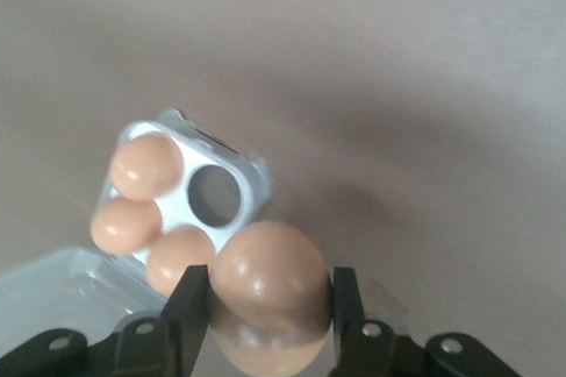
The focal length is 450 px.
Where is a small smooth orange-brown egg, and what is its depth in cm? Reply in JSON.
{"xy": [126, 225], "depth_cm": 28.0}
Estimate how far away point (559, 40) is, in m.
0.24
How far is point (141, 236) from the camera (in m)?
0.28
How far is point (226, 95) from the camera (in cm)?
30.7
